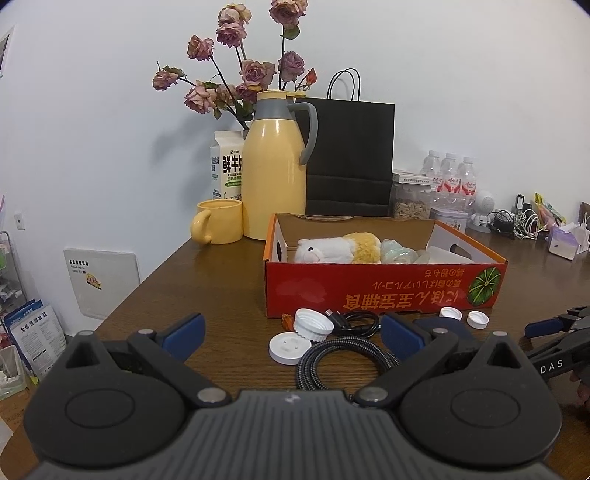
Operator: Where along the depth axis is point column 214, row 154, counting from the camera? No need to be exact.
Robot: 61 centimetres
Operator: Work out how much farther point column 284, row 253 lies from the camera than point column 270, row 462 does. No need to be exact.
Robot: 42 centimetres
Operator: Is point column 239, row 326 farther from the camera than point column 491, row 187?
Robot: Nope
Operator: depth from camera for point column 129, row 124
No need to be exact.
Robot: 73 centimetres
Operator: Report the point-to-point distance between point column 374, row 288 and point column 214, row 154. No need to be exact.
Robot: 50 centimetres
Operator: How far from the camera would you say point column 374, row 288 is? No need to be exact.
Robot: 29 centimetres
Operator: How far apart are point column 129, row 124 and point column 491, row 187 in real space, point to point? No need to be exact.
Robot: 123 centimetres
